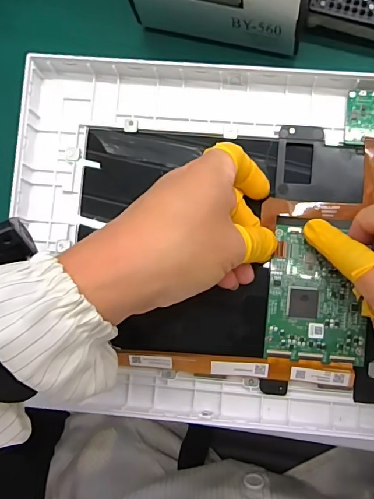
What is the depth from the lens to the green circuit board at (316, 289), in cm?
27.6
